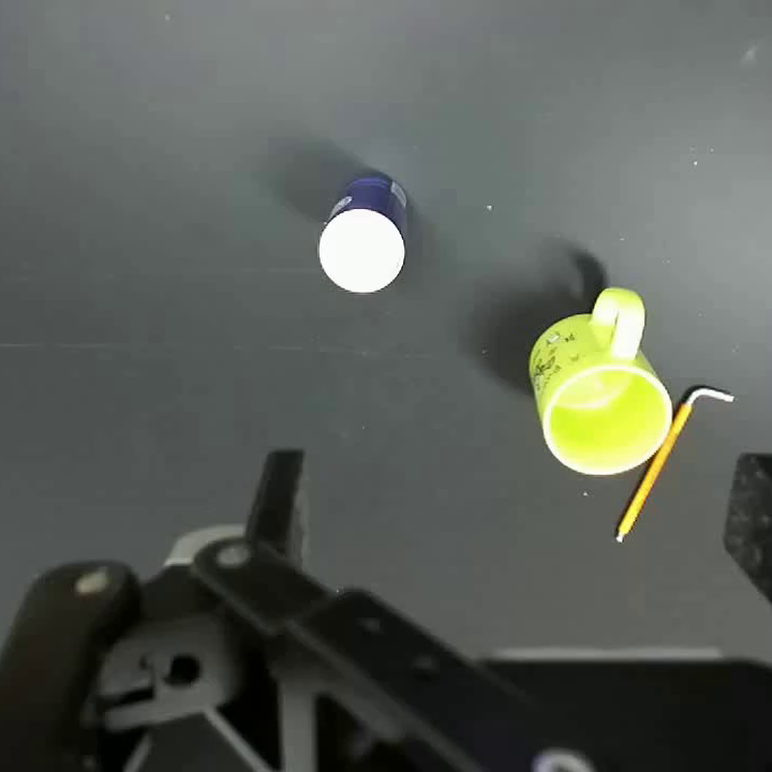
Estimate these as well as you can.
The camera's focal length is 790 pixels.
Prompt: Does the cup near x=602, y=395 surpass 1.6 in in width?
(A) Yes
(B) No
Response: (A)

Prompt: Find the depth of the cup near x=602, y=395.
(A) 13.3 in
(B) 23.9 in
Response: (B)

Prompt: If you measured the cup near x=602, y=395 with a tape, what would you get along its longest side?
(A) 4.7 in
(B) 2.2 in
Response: (A)

